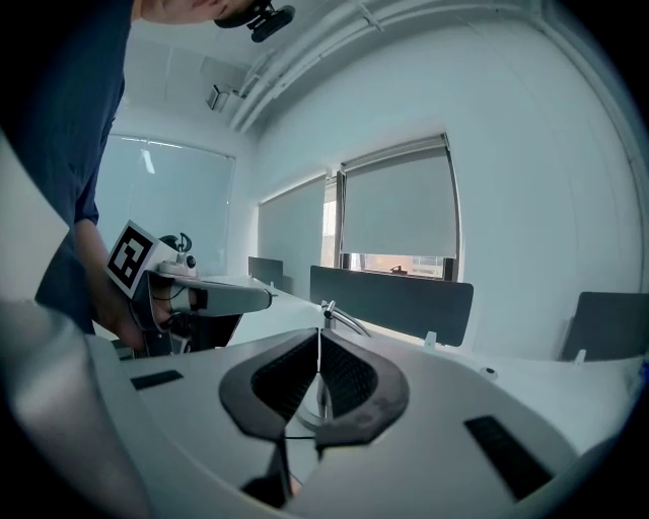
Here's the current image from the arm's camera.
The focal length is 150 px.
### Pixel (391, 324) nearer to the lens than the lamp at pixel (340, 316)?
no

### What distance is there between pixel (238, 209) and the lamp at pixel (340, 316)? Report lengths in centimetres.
around 207.0 cm

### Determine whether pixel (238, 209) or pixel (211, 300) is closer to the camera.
pixel (211, 300)

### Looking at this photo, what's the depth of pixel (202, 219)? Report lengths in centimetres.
around 154.5 cm

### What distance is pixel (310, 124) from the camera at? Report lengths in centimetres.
around 115.9 cm

